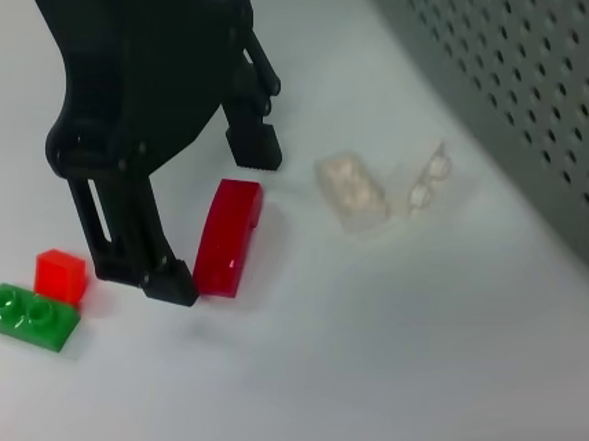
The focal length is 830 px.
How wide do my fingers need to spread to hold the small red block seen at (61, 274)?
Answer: 0.8 in.
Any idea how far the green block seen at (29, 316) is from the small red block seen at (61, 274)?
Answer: 0.7 in.
